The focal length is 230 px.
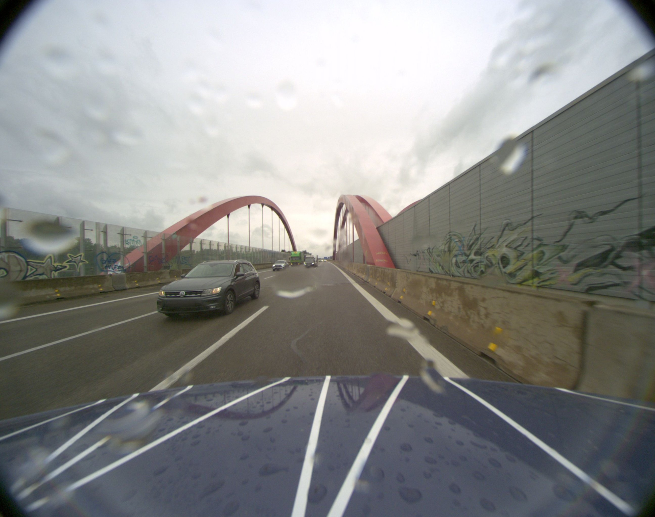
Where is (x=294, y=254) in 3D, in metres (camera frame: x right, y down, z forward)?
(-8.51, -1.64, 56.25)

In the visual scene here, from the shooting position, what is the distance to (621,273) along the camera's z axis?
4.04m

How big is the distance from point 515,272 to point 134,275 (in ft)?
65.6

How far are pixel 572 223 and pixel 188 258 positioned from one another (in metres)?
26.2

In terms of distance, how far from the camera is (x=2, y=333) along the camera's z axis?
6109 millimetres

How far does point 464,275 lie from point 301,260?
48799 mm

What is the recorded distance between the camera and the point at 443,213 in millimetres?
10307

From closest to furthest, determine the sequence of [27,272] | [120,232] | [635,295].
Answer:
[635,295] < [27,272] < [120,232]

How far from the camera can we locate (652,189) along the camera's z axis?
143 inches

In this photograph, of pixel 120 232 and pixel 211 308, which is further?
pixel 120 232

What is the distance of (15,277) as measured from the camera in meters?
10.2

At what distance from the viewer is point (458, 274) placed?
9143 mm

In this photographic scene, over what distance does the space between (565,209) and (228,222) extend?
37.0 m

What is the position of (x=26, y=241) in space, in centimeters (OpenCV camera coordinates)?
(-1406, -88, 1069)

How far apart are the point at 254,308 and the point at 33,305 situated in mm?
10068

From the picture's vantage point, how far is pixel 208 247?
2652cm

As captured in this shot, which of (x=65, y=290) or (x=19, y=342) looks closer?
(x=19, y=342)

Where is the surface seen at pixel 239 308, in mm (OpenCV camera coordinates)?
(-3225, 1710, 8275)

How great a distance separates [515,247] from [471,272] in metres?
2.16

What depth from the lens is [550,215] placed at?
5.26 m

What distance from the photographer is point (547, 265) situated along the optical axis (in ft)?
17.7

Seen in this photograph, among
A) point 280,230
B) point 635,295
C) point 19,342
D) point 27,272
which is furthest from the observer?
point 280,230

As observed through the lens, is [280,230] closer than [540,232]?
No
